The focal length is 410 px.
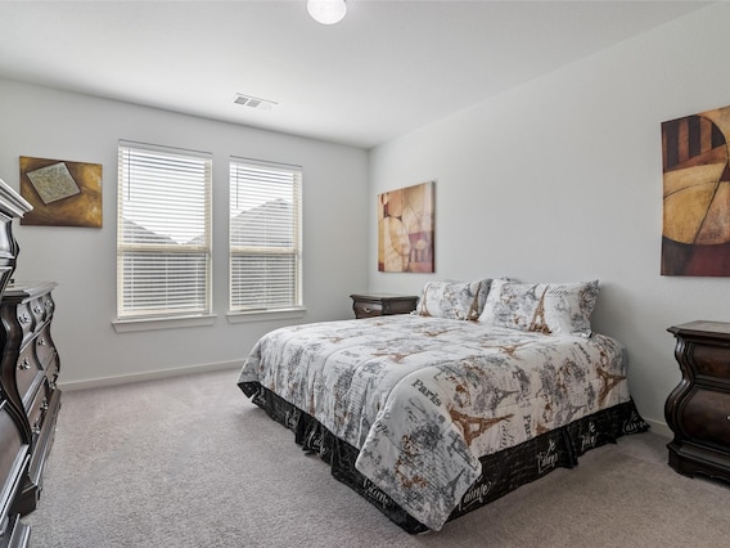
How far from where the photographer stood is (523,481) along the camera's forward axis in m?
1.99

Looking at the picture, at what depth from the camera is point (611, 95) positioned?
291 cm

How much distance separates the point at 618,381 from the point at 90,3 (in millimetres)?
3892

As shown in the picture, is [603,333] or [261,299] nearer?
[603,333]

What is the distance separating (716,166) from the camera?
2387 mm

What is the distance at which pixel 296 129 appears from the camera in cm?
456

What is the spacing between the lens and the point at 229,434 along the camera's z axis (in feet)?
8.60

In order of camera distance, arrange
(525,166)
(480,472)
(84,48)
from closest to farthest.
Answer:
(480,472), (84,48), (525,166)

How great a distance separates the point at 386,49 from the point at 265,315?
2941 mm

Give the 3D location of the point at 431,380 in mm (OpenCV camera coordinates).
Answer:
(285, 458, 1780)

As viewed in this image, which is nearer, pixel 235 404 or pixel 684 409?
pixel 684 409

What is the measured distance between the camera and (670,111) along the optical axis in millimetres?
2612

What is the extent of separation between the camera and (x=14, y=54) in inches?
116

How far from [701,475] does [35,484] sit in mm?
3101

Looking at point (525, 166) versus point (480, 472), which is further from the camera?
point (525, 166)

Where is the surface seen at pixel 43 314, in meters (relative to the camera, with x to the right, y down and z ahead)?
(-1.78, 0.22, 2.29)

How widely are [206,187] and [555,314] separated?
3467 millimetres

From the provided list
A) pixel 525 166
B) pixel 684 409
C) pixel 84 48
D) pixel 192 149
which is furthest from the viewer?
pixel 192 149

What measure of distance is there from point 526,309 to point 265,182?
10.2ft

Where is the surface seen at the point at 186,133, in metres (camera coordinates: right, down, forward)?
(-1.78, -1.40, 4.12)

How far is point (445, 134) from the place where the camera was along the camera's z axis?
423 cm

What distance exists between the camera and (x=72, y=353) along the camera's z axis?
3573 millimetres

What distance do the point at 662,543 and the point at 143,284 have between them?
13.5ft
